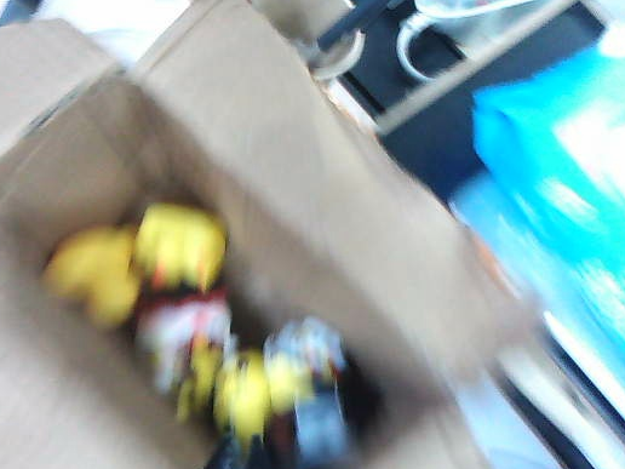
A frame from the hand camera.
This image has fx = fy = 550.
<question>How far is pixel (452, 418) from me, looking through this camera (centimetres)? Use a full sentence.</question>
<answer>Measured from the camera, pixel (452, 418) is 21.2 cm away.</answer>
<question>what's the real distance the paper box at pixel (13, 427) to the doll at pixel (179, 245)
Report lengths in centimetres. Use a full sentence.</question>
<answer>The 3D distance between the paper box at pixel (13, 427) and the doll at pixel (179, 245) comes to 12.4 cm.</answer>
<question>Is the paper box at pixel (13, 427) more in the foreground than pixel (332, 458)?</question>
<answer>Yes</answer>
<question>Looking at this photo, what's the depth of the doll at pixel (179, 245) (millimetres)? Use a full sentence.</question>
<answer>Looking through the camera, the doll at pixel (179, 245) is about 305 mm away.</answer>
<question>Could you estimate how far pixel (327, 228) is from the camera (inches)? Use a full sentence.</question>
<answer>From where the picture was taken, pixel (327, 228) is about 8.9 in away.</answer>
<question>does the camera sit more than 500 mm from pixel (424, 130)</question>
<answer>No</answer>
